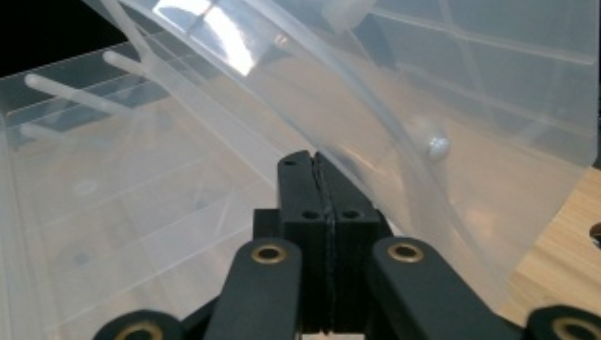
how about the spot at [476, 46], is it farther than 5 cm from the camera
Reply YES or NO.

YES

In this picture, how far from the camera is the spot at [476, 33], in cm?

11.2 cm

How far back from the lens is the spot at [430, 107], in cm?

10.9 cm

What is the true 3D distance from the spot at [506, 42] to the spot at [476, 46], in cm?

1.4 cm

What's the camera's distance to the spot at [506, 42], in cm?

12.1 cm

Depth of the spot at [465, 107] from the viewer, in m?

0.119 m

